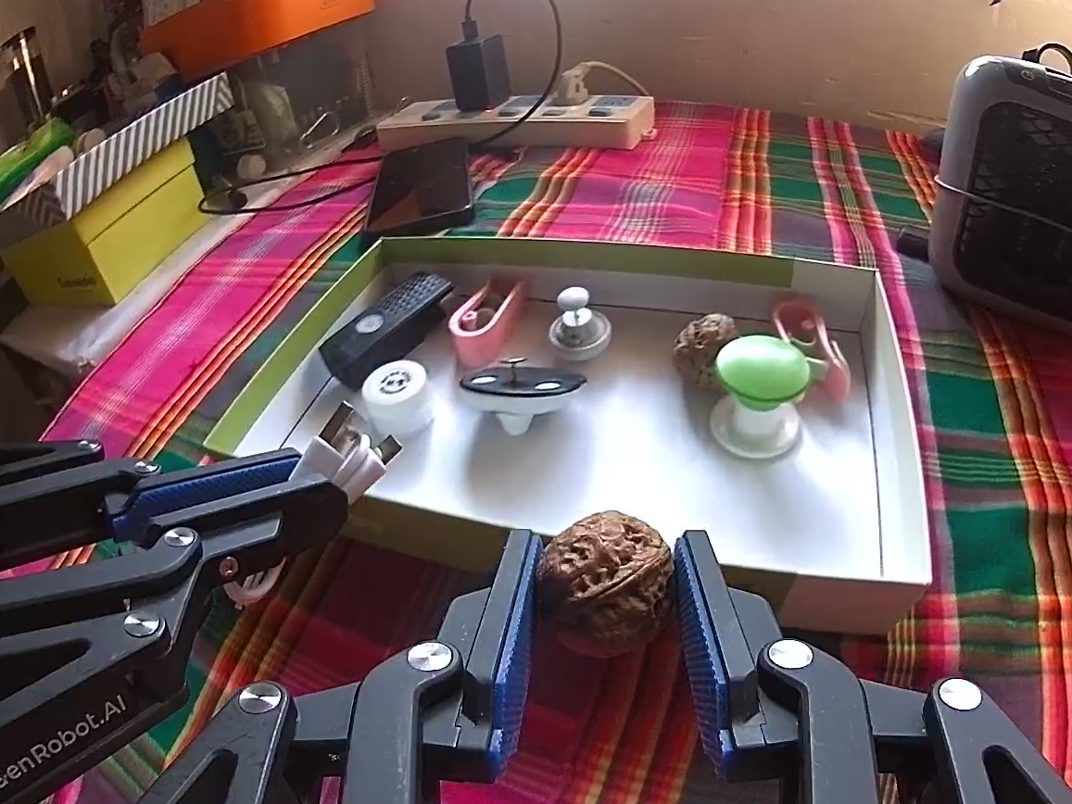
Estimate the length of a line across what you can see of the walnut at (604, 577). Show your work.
True size ≈ 2.9 cm
Edges: (604, 511), (604, 656)
Apparent size = 656 - 511 = 145 px
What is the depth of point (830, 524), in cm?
17.8
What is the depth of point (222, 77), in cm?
38.5
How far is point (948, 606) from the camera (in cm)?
15.1
